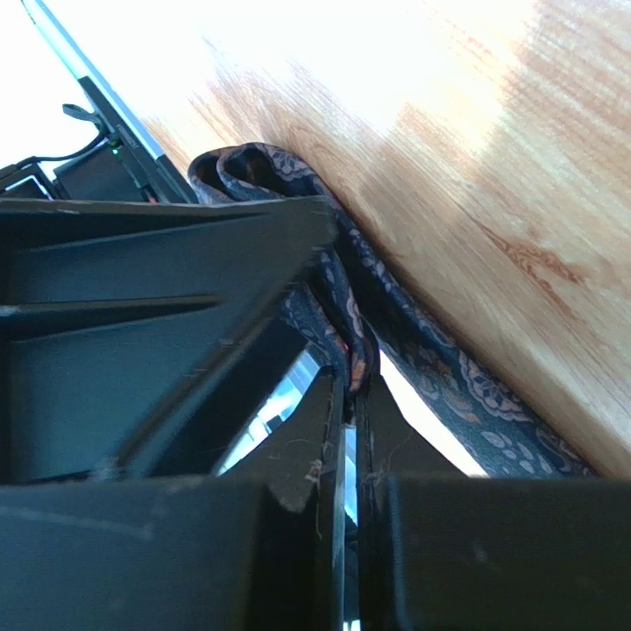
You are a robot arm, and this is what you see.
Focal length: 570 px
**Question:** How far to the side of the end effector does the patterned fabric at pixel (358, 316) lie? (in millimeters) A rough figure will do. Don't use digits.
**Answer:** Right by one millimetre

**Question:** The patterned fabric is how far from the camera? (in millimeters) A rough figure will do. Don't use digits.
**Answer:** One hundred forty-six millimetres

